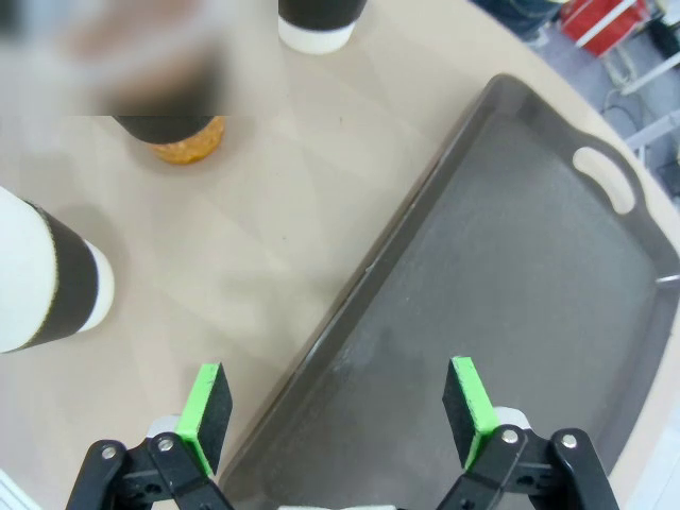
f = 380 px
Give me the depth of the spot at pixel (291, 310).
A. 24.3 centimetres
B. 40.3 centimetres

A. 24.3 centimetres

Quick one: depth of the paper cup @ (43, 271)?
A. 42.1 centimetres
B. 23.3 centimetres
C. 12.9 centimetres

C. 12.9 centimetres

What depth does the camera see the spot at pixel (188, 454) at?
A. 8.3 centimetres
B. 4.0 centimetres

A. 8.3 centimetres

